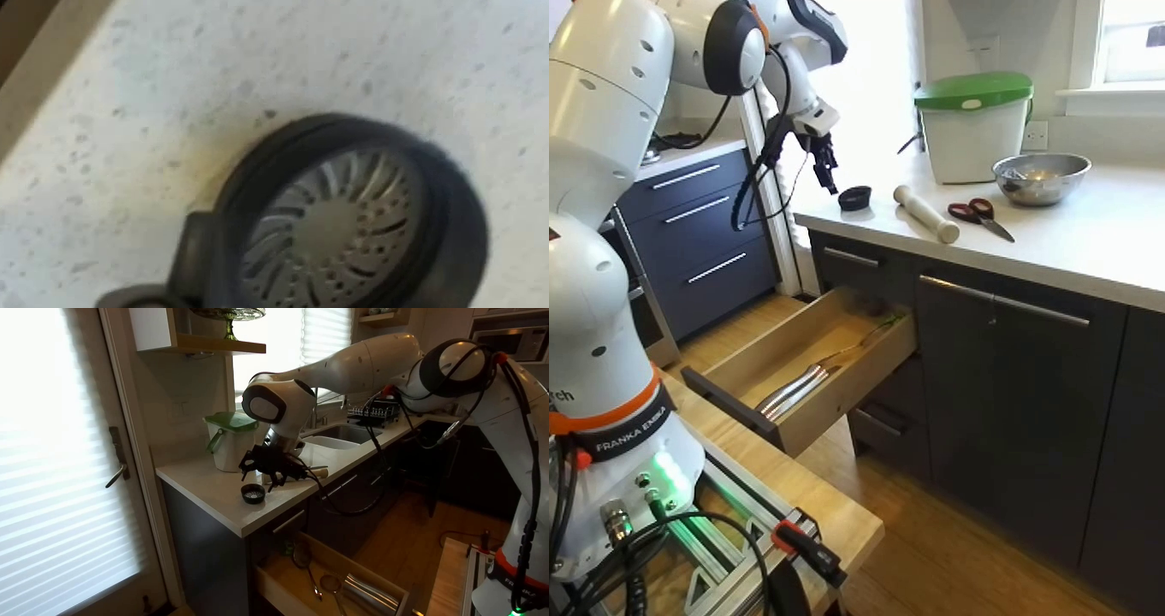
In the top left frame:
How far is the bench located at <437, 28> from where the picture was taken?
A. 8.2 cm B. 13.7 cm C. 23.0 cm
C
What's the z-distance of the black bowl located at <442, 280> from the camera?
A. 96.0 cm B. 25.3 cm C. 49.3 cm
B
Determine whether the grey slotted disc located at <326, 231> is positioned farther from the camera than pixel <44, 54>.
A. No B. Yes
B
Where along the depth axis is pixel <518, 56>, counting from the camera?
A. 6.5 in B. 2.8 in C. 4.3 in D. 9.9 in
D
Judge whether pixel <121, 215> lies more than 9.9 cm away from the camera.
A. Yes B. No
A
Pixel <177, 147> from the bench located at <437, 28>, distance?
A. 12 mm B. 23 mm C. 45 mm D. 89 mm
D
